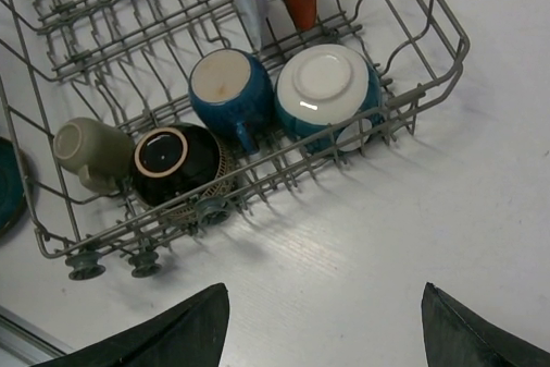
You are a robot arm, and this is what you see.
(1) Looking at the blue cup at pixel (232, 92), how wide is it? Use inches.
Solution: Approximately 3.5 inches.
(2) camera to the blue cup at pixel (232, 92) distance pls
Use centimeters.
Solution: Roughly 41.4 centimeters from the viewpoint.
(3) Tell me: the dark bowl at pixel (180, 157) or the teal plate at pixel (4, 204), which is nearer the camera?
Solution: Pretty sure it's the dark bowl.
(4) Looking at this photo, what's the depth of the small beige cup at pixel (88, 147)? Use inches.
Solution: Close to 17.0 inches.
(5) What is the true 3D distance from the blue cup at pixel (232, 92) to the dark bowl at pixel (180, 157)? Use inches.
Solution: Around 3.2 inches, point to point.
